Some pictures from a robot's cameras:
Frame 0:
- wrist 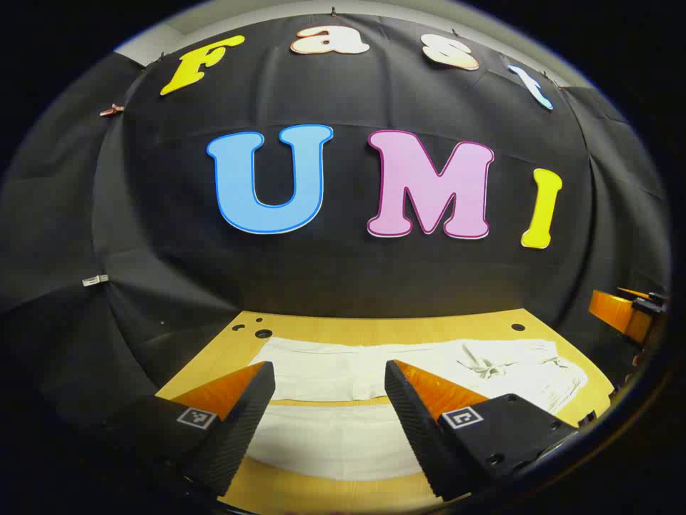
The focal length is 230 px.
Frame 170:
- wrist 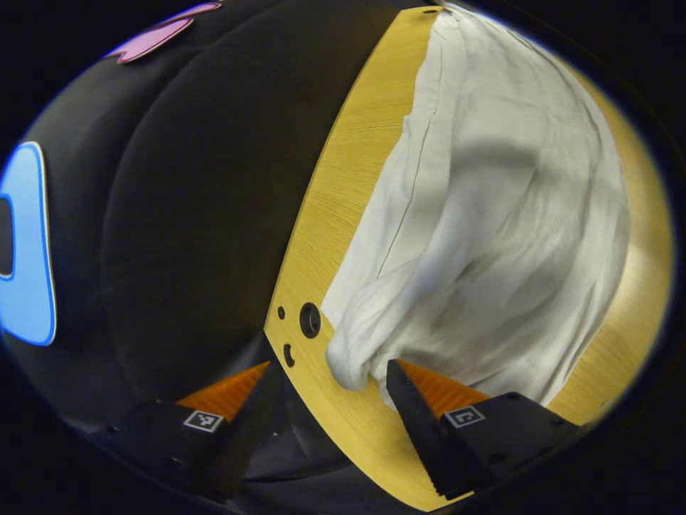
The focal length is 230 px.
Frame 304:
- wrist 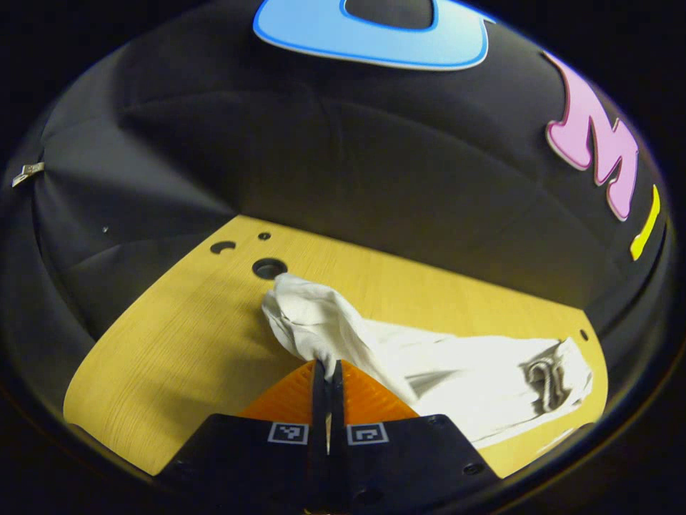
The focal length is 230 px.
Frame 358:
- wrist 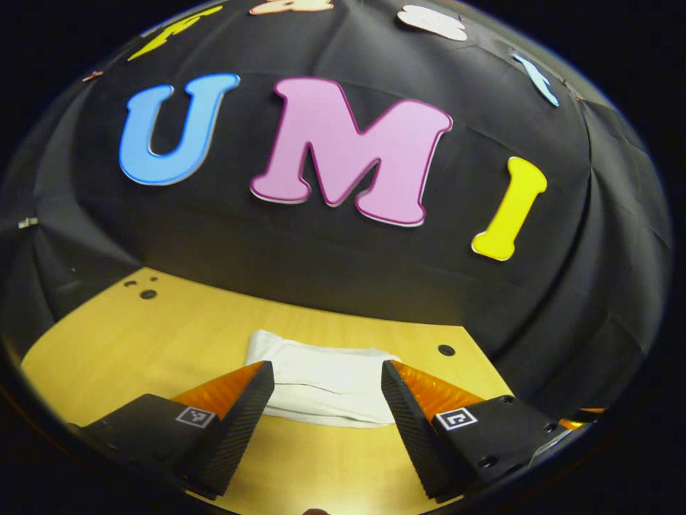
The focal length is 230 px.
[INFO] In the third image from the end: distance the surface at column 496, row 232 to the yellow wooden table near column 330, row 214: 8.4 inches
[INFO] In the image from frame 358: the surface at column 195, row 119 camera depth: 12.3 inches
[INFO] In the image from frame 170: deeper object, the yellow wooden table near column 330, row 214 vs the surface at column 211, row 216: the yellow wooden table near column 330, row 214
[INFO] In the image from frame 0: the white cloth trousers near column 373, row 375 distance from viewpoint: 18.0 inches
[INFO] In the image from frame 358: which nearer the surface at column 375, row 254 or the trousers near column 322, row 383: the trousers near column 322, row 383
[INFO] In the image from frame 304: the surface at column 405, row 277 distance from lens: 15.3 inches
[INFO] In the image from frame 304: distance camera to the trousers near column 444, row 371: 8.7 inches
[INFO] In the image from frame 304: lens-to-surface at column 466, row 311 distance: 13.7 inches
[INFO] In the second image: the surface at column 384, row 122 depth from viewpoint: 9.2 inches
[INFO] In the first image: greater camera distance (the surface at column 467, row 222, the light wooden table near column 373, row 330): the light wooden table near column 373, row 330
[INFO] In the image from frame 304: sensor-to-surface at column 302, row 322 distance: 6.8 inches
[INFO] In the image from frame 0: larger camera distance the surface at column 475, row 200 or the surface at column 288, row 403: the surface at column 475, row 200
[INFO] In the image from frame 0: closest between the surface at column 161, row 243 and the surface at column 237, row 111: the surface at column 237, row 111
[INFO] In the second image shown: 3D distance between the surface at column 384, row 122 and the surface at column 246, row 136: 6.7 inches
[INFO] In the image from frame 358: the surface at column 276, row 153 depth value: 14.9 inches
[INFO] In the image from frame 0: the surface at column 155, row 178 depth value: 19.4 inches
